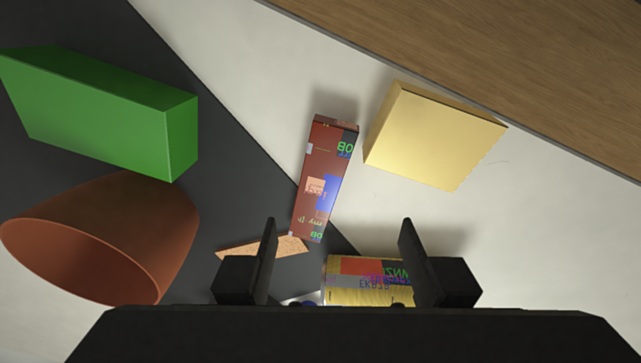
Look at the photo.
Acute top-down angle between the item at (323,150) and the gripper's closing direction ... 76°
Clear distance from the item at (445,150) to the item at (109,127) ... 13.1 centimetres
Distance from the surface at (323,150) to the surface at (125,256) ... 25.4 centimetres
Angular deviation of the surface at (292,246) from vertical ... 90°
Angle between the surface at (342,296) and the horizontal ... 30°
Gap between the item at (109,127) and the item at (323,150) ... 8.9 centimetres
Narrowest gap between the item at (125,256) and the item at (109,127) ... 2.6 centimetres
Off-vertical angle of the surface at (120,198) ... 7°
